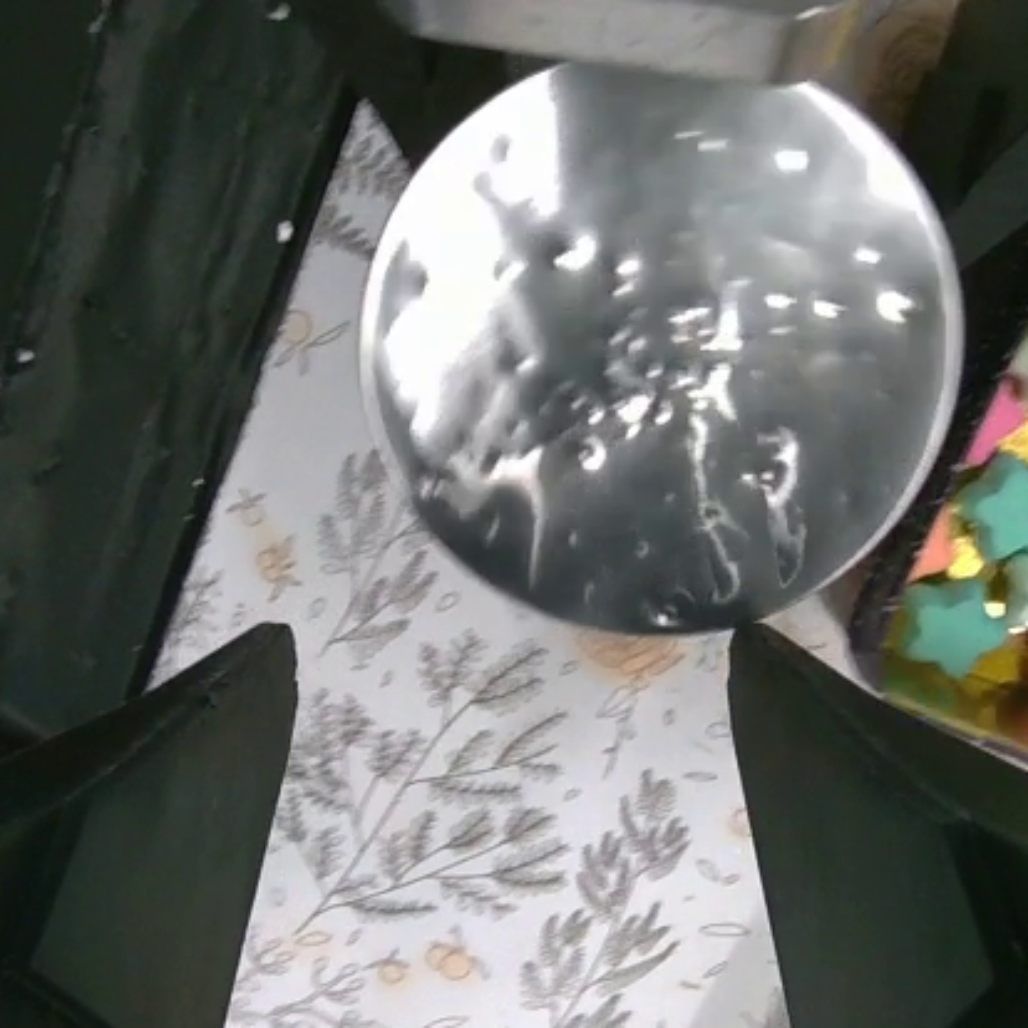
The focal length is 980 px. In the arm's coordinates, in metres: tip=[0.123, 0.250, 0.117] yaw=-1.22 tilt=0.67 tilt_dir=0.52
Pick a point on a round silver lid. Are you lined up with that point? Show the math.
Round silver lid: pixel (659, 341)
Going straight down, the gripper lands at: (571, 509)
Error right in the picture ≈ 0.021 m
Error up in the picture ≈ 0.046 m
Picture right, in the arm's axes = (cos(yaw), sin(yaw)) = (cos(-1.22), sin(-1.22)) = (0.344, -0.939)
Picture up, in the arm's axes = (-sin(yaw), cos(yaw)) = (0.939, 0.344)
Move = error right × picture right + error up × picture up = 0.021 × (0.344, -0.939) + 0.046 × (0.939, 0.344) = (0.050, -0.004) m
Target = tip + move = (0.123, 0.250) + (0.050, -0.004) = (0.173, 0.246) m
Length of the move = √(0.050² + (-0.004)²) = 0.050 m
Lined up (within 0.02 m)? 0.050 ≥ 0.02, so no
